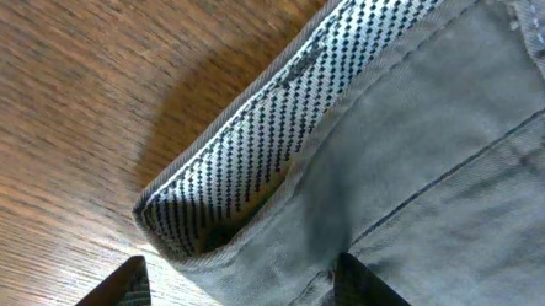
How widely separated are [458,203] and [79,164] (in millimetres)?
98

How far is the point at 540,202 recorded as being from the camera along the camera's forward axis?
121mm

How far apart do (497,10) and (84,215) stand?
0.099m

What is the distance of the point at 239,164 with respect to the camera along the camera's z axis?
8.8 cm

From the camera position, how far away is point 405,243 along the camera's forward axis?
0.119 metres

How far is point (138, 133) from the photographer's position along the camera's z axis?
0.080 m

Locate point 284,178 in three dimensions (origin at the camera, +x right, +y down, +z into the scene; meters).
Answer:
(0.003, 0.006, 0.094)

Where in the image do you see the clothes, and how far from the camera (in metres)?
[465, 159], 0.105 metres

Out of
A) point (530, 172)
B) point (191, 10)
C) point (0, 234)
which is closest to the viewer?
point (191, 10)

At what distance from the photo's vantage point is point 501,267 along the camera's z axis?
0.449 ft

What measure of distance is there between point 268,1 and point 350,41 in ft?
0.057

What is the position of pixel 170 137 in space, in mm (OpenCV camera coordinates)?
(-21, -3, 83)

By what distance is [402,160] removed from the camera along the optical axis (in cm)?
10.0

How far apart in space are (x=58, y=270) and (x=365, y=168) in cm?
8.2

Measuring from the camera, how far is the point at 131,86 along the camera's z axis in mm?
74

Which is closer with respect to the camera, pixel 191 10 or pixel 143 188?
pixel 191 10

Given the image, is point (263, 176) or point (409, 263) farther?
point (409, 263)

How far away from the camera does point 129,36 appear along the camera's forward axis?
68mm
